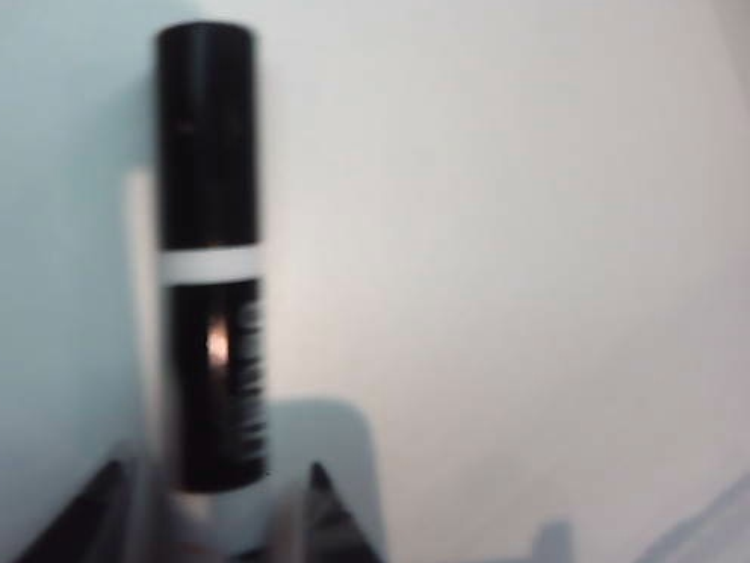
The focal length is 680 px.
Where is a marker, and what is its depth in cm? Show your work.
Location: (207, 87)
Opposite edges: (164, 299), (259, 296)
Apparent size = sqrt((259 - 164)^2 + (299 - 296)^2) = 95 px
True size: about 1.3 cm
Distance = focal length * true size / apparent size = 680 * 1.3 / 95 = 9.3 cm
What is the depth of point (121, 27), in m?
0.104
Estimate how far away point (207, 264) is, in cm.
8.9
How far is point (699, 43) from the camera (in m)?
0.122
